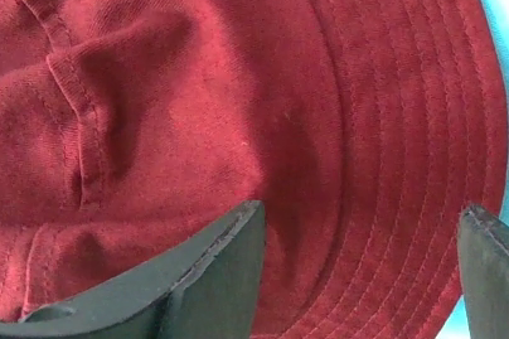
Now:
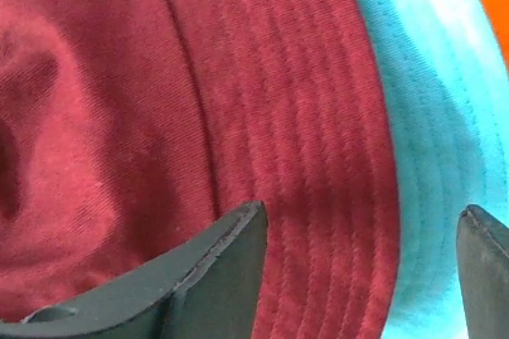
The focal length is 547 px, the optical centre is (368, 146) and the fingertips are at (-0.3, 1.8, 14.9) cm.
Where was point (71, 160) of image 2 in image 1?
[212, 120]
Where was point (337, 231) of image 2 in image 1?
[447, 202]
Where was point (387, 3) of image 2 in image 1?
[496, 0]
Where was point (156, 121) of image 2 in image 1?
[297, 87]
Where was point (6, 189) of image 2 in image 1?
[121, 148]
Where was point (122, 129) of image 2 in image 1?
[267, 92]
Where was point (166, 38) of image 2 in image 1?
[303, 12]
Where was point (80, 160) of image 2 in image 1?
[223, 120]
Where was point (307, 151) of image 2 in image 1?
[434, 126]
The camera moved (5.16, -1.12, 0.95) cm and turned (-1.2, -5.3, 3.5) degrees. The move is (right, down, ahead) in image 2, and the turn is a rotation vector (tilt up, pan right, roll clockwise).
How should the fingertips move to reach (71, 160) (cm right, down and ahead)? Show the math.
Same point in image 1: (212, 120)
Lens distortion: small
Without the rotation = (212, 120) rotated by (1.2, 5.3, -3.5) degrees = (264, 117)
Disparity in x = 264 − 71 = 193 px
Pixels from centre = 264 − 368 = -104 px
Depth = (focal length × move right − pixels from centre × move ahead) ÷ disparity = (547 × 5.16 − (-104) × 0.95) ÷ 193 = (2822.52 − (-98.8)) ÷ 193 = 2921.32 ÷ 193 = 15.1 cm
Right of the camera = (x − centre x) × depth ÷ focal length = (71 − 368) × 15.1 ÷ 547 = -8.2 cm
Down from the camera = (y − centre y) × depth ÷ focal length = (160 − 146) × 15.1 ÷ 547 = 0.4 cm
From the fingertips = (right, down, depth) − fingertips = (-8.2, 0.4, 15.1) − (-0.3, 1.8, 14.9) = (-7.9, -1.4, 0.2) cm
Between the fingers? no
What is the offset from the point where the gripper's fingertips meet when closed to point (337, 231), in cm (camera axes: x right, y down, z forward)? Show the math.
Same point in image 1: (447, 202)
Lens distortion: small
Without the rotation = (447, 202) rotated by (1.2, 5.3, -3.5) degrees = (502, 185)
Disparity in x = 502 − 337 = 165 px
Pixels from centre = 502 − 368 = 134 px
Depth = (focal length × move right − pixels from centre × move ahead) ÷ disparity = (547 × 5.16 − 134 × 0.95) ÷ 165 = (2822.52 − 127.3) ÷ 165 = 2695.22 ÷ 165 = 16.3 cm
Right of the camera = (x − centre x) × depth ÷ focal length = (337 − 368) × 16.3 ÷ 547 = -0.9 cm
Down from the camera = (y − centre y) × depth ÷ focal length = (231 − 146) × 16.3 ÷ 547 = 2.5 cm
From the fingertips = (right, down, depth) − fingertips = (-0.9, 2.5, 16.3) − (-0.3, 1.8, 14.9) = (-0.6, 0.7, 1.4) cm
Between the fingers? maybe
